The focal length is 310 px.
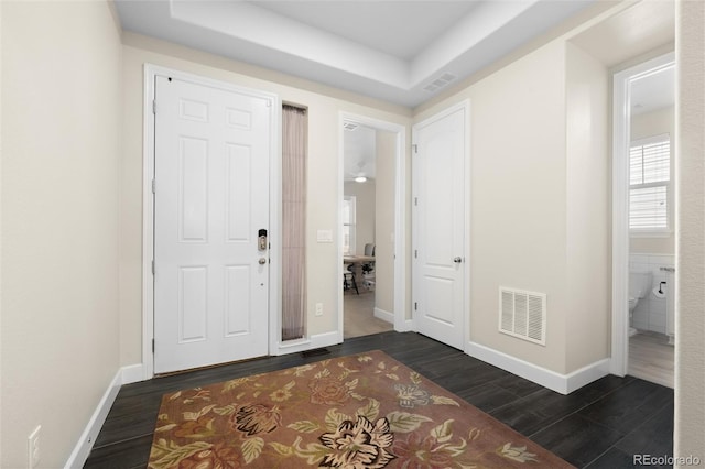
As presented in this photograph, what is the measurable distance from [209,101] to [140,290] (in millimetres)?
1744

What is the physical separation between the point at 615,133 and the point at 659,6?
0.94 metres

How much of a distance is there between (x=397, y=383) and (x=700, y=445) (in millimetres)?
2042

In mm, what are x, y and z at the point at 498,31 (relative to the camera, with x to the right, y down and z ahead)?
(1185, -1650, 2482)

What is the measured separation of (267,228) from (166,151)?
3.50 ft

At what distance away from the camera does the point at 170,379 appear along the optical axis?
99.7 inches

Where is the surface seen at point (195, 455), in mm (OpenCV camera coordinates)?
(-843, 1186, 1642)

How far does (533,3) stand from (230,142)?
265 centimetres

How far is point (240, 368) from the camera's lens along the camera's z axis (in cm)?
275

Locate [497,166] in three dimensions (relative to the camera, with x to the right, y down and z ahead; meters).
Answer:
(1.36, -0.64, 2.87)

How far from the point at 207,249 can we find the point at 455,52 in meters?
2.92

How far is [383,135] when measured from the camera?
14.5 feet

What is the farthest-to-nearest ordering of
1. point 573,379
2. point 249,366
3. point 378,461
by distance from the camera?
point 249,366, point 573,379, point 378,461

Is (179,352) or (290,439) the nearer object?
(290,439)

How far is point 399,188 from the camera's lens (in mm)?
3916

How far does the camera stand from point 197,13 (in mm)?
2432

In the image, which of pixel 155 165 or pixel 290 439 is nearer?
pixel 290 439

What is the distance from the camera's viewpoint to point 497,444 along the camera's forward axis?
1.73 meters

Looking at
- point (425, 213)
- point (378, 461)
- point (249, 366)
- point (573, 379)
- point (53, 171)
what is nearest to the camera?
point (53, 171)

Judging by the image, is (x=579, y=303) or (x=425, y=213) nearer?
(x=579, y=303)

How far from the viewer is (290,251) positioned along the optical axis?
3215 mm

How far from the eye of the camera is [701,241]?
0.61 meters

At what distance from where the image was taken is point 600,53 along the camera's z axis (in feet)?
8.15
